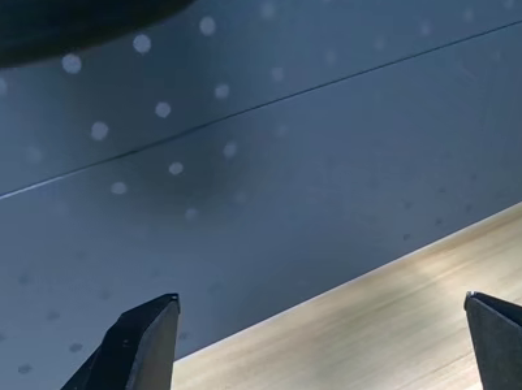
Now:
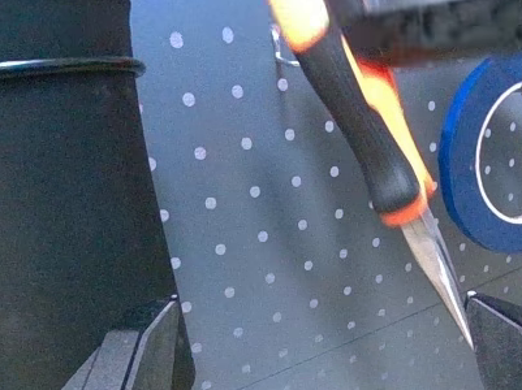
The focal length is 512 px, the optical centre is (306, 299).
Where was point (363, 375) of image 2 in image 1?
[427, 102]
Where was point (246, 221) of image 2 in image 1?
out of view
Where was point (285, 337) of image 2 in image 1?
[330, 26]
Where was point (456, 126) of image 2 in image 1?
out of view
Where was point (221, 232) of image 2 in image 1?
out of view
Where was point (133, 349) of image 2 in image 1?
on the gripper
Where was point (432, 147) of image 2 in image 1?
out of view
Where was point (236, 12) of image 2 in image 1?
out of view
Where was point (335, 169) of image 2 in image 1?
out of view
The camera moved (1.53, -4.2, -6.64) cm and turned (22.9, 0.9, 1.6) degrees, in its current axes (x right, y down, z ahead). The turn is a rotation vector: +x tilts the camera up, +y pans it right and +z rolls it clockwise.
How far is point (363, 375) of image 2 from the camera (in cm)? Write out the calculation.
Same point in image 1: (427, 102)
Lens distortion: small
Corrected for the turn = (427, 102) rotated by (-22.9, -0.9, -1.6) degrees = (408, 313)
Shift in y = 313 - 375 = -62 px
Pixels from centre = 313 - 299 = 14 px
Depth = (focal length * move down - pixels from centre * move ahead) / shift = (512 * (-4.2) - 14 * (-6.64)) / (-62) = (-2150.4 - (-92.96)) / (-62) = -2057.44 / (-62) = 33.2 cm
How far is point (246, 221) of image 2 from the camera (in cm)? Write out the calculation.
Same point in image 1: out of view, so can't triangulate
Depth by eye: about 24.6 cm
